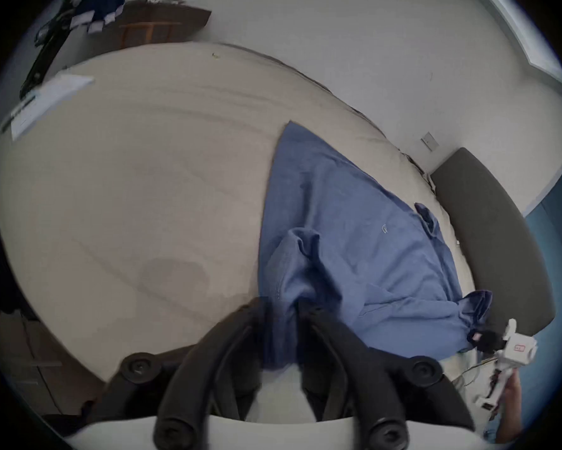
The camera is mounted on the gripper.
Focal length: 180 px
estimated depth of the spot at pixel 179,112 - 20 centimeters
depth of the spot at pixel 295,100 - 46 centimeters
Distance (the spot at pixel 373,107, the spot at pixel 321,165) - 124 centimeters
